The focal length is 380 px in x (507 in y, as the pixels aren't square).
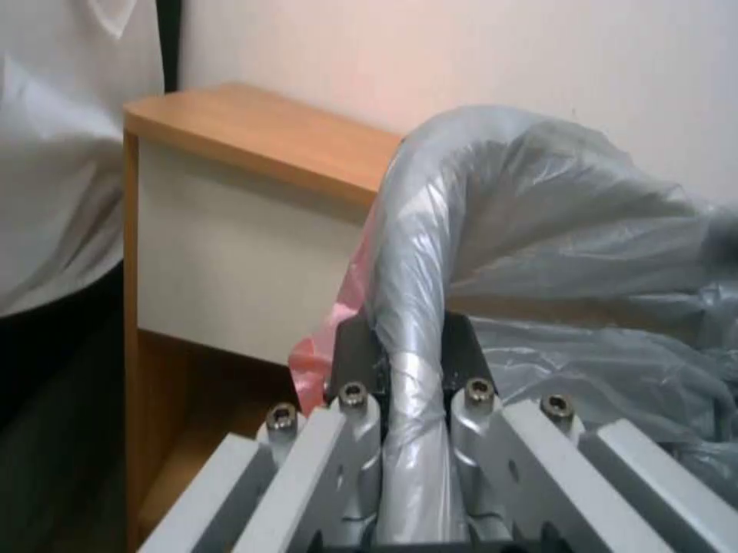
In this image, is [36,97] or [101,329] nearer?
[36,97]

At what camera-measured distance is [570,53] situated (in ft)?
2.017

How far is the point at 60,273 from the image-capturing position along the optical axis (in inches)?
13.78

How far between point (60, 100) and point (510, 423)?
16.61 inches

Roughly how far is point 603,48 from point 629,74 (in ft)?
0.203

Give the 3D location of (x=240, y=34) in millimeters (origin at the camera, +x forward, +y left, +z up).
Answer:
(591, 201, 294)

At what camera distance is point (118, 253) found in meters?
0.431

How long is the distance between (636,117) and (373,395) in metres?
0.761

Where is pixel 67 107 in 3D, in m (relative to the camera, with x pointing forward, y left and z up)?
(0.340, 0.274, 0.119)

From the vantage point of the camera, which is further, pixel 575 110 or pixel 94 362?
pixel 575 110

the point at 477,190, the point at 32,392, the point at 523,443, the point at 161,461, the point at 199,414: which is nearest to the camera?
the point at 523,443

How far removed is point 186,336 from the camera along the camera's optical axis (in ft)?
1.290

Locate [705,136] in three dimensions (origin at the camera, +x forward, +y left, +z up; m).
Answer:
(0.668, -0.609, 0.196)

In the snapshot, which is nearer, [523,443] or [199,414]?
[523,443]

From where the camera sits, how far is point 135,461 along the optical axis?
445 mm

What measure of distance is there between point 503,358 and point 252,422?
537mm

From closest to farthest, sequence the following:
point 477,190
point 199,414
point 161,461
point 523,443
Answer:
point 523,443
point 477,190
point 161,461
point 199,414

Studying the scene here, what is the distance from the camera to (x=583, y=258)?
0.164m

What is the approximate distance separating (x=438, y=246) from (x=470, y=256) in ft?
0.153

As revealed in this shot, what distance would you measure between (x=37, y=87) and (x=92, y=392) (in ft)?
1.240

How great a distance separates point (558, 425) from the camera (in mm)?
91

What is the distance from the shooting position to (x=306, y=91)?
62.0 cm

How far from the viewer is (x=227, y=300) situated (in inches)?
15.02
